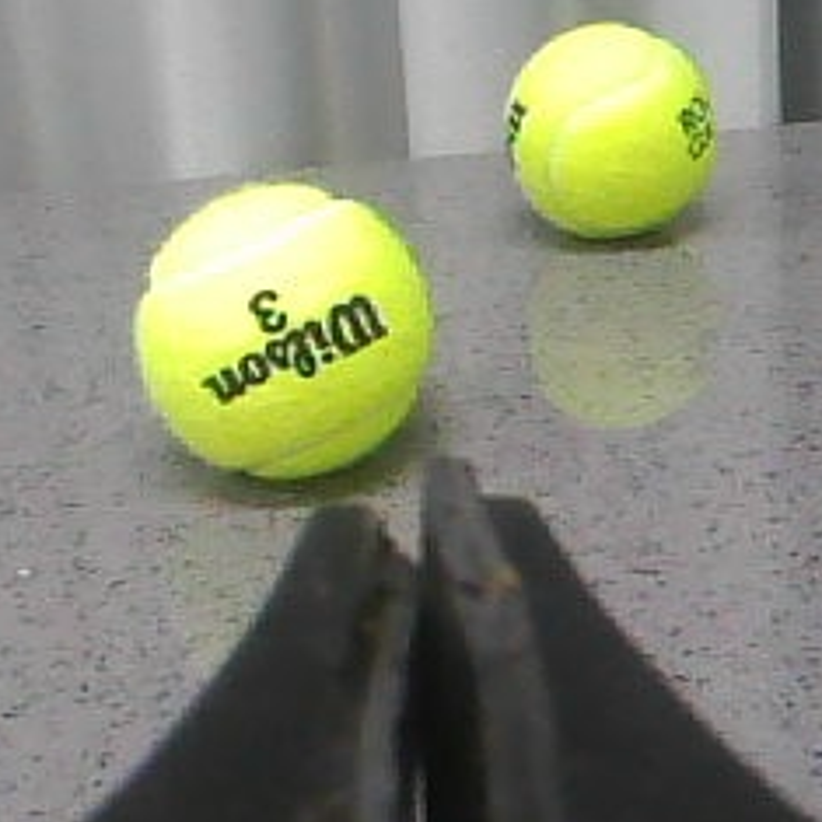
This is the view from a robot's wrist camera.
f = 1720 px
Hey, how wide's the tennis ball located at (288, 309)? In mm, please.
=> ~63 millimeters
For this image, determine the depth of the tennis ball located at (288, 309). In mm, please.
=> ~363 millimeters
